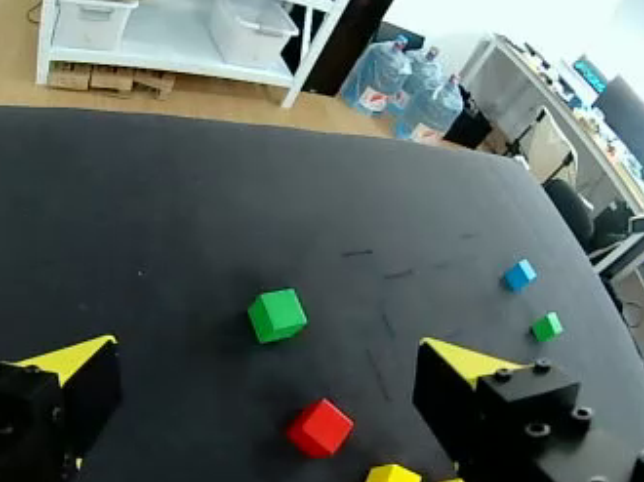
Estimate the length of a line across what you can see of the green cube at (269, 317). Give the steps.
Real size ≈ 3.8 cm
Edge pixels: (252, 324), (299, 306)
Size in pixels = √((299 − 252)² + (324 − 306)²) = 50 px
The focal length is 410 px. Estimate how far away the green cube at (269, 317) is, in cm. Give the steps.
Depth = focal length × real size ÷ size in pixels = 410 × 3.8 ÷ 50 = 31.2 cm
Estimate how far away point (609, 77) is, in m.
2.032
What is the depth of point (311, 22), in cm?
178.0
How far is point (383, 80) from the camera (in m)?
2.059
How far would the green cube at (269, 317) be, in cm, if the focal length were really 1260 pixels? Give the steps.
Depth = focal length × real size ÷ size in pixels = 1260 × 3.8 ÷ 50 = 95.8 cm
